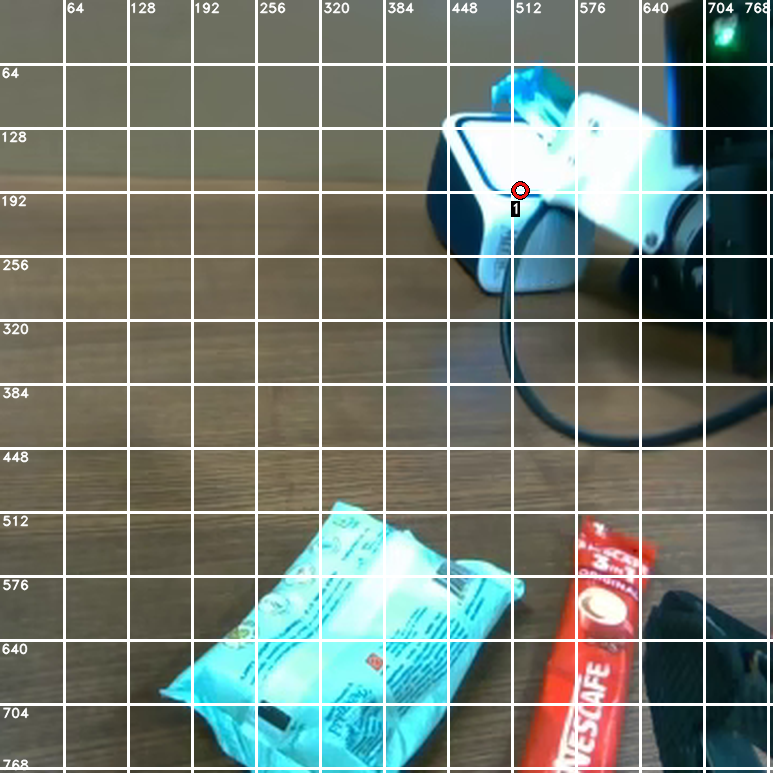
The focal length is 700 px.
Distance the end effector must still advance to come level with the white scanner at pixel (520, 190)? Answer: 16.2 inches
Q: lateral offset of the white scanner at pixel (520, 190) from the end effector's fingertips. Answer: right: 6.1 inches
